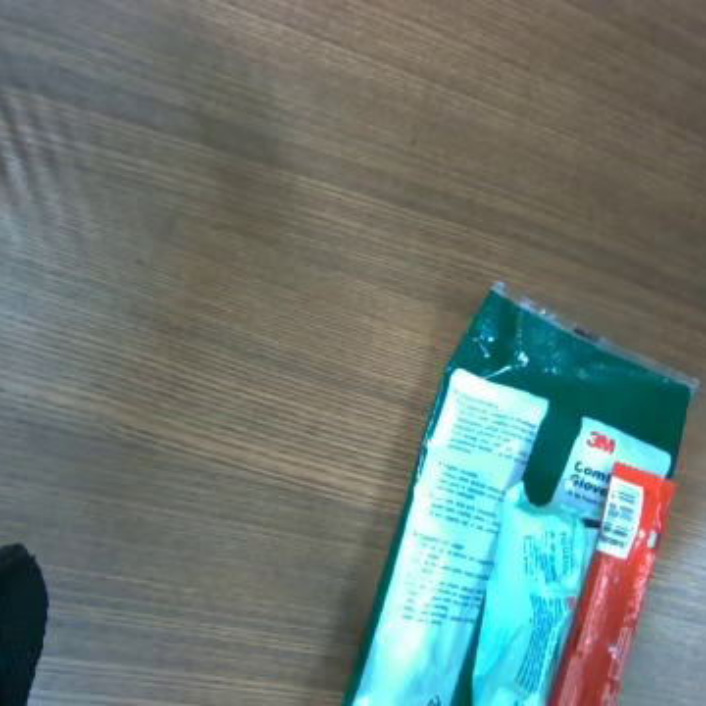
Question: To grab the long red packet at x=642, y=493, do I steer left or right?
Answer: right

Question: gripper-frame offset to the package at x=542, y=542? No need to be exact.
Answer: 6 cm right, 13 cm down and 15 cm forward

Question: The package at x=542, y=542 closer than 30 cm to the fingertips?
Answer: yes

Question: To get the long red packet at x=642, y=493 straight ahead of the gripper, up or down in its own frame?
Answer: down

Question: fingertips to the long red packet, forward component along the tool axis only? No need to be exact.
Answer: about 19 cm

